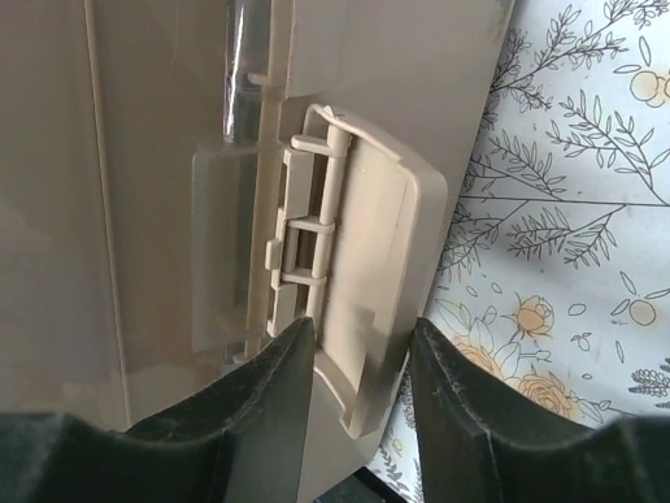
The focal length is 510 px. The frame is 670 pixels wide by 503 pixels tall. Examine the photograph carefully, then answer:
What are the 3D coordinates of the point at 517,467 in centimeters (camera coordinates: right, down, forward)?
(1.6, 1.9, 4.4)

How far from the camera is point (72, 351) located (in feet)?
0.544

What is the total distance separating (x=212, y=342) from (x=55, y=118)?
0.091 meters

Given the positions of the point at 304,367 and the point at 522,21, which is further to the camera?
the point at 522,21

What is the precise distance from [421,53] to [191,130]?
0.261ft

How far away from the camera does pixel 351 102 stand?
6.12 inches

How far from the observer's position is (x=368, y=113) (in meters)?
0.163

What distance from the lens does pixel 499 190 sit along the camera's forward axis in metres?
0.216

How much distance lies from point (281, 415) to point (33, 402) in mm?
122

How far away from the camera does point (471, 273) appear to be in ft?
0.781

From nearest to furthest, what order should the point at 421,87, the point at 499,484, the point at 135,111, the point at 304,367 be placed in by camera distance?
the point at 499,484 → the point at 304,367 → the point at 135,111 → the point at 421,87

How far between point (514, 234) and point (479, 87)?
0.062 metres

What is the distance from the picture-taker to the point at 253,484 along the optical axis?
6.7 centimetres

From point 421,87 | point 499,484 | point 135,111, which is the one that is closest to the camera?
point 499,484

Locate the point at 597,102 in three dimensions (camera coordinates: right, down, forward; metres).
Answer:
(0.092, -0.052, 0.173)

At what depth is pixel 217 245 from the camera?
167 mm

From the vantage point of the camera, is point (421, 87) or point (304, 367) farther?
point (421, 87)

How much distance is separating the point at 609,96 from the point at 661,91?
1.7cm

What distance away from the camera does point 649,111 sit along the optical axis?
0.523 ft

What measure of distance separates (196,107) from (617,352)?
0.552ft

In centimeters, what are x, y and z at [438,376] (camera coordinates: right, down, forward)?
(2.0, 2.4, 9.6)

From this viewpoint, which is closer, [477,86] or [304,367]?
[304,367]

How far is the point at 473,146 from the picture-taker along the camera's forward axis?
0.217 m
